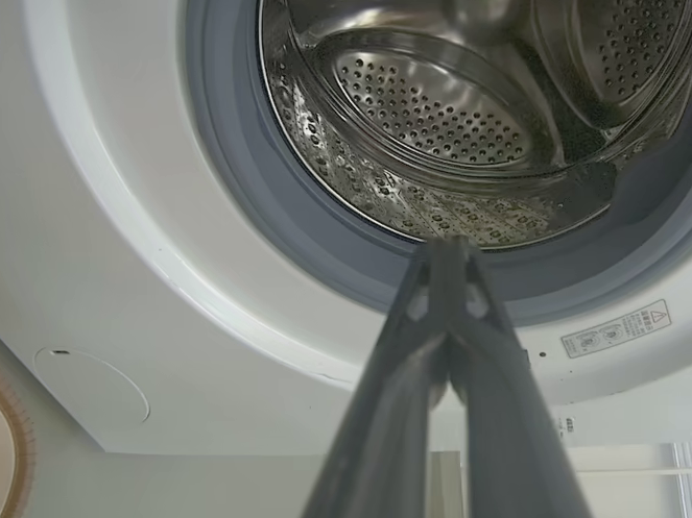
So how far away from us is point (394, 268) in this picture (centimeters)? I'd estimate 41.1 centimeters.
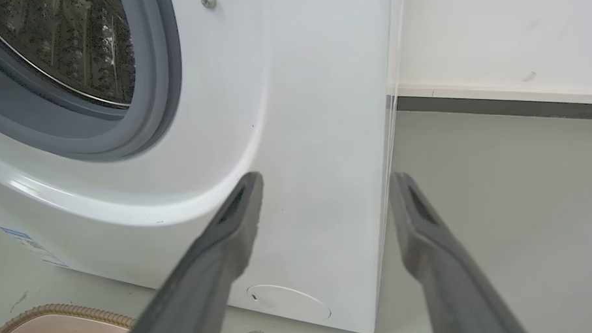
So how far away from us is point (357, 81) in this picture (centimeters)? I'd estimate 17.6 centimeters.
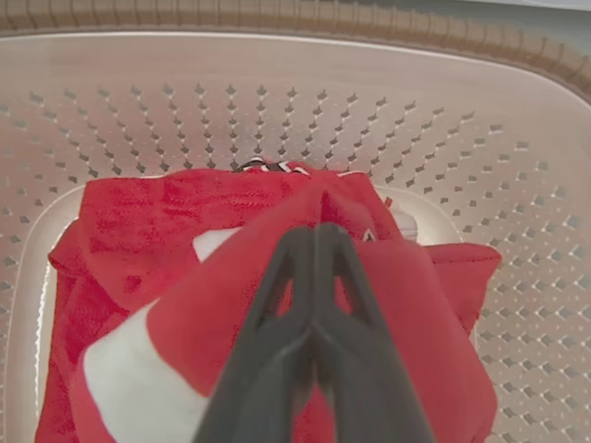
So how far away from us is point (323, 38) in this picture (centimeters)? I'd estimate 20.2 centimeters.
